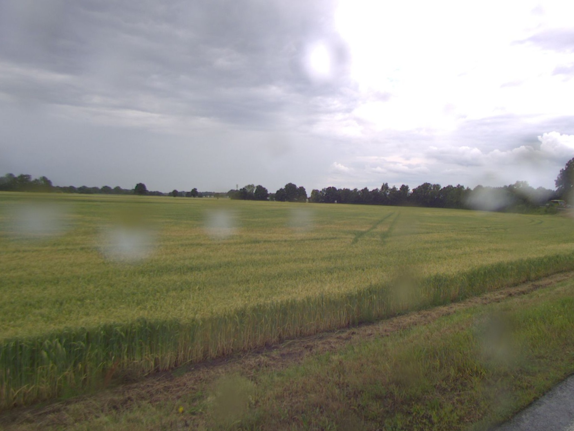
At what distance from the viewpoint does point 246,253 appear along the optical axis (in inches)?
618

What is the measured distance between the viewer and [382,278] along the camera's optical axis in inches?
381

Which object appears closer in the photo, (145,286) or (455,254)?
(145,286)

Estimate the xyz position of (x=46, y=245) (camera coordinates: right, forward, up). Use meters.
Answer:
(-9.75, 17.46, -1.16)

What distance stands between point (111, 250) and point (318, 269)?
28.3ft

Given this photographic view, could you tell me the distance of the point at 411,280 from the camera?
9.03 meters

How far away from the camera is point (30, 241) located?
18267 mm

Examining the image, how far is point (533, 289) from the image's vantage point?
35.5 ft

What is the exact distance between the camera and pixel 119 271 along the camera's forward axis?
11.3 metres

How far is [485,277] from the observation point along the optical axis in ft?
36.6

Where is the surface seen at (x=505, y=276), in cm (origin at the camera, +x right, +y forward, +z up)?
(672, 1194, -180)

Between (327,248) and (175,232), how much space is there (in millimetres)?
11958

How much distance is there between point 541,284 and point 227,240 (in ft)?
46.3

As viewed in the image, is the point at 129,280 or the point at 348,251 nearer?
the point at 129,280

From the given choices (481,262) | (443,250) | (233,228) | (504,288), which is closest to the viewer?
(504,288)

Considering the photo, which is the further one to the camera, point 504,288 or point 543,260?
point 543,260

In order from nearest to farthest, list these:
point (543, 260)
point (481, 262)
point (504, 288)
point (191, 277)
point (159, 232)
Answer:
point (191, 277), point (504, 288), point (481, 262), point (543, 260), point (159, 232)

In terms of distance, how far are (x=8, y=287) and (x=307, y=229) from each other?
23695 mm

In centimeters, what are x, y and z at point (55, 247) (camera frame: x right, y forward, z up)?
(-890, 1650, -118)

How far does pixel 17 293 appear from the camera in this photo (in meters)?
8.14

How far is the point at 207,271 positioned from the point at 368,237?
15.9 metres

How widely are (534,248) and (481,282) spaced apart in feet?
33.0

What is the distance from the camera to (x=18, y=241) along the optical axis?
59.8ft
